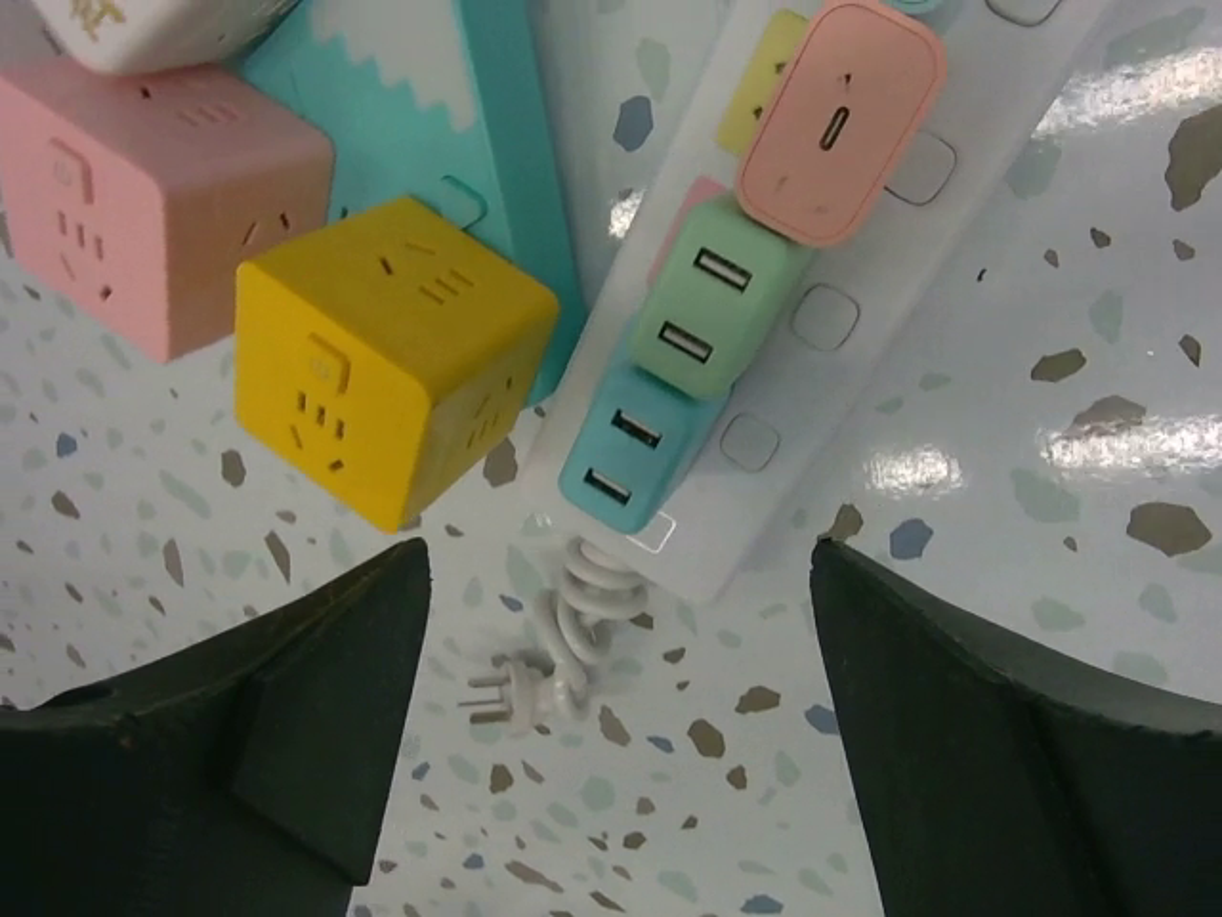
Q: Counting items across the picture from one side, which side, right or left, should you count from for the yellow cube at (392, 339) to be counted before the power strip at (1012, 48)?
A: left
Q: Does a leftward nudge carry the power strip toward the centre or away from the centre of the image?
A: toward the centre
